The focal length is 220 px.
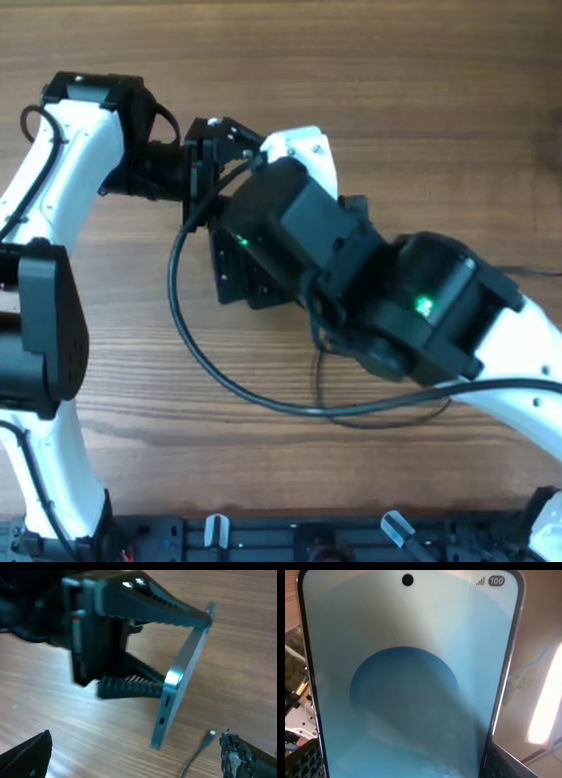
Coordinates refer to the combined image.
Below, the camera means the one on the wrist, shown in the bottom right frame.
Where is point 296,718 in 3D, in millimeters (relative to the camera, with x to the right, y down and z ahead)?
(-254, 90, 409)

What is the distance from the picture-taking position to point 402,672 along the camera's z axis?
0.252 feet

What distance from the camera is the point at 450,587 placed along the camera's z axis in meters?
0.067

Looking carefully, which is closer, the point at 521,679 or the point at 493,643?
the point at 493,643

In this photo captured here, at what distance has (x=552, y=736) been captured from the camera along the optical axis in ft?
6.582

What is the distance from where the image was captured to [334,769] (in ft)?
0.296

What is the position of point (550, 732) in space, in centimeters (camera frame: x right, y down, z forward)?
(110.0, 50.8, 198.4)

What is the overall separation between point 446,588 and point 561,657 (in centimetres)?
246.5

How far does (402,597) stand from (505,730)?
2580mm

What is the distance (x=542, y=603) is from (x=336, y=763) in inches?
34.82

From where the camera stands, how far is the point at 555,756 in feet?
6.379

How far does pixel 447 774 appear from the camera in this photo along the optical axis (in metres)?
0.094

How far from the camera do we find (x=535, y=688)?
7.750 ft

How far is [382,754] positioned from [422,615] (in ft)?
0.194

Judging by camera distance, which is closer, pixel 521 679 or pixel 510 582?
pixel 510 582

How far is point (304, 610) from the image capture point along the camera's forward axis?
2.60 inches

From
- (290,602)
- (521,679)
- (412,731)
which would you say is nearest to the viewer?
(412,731)
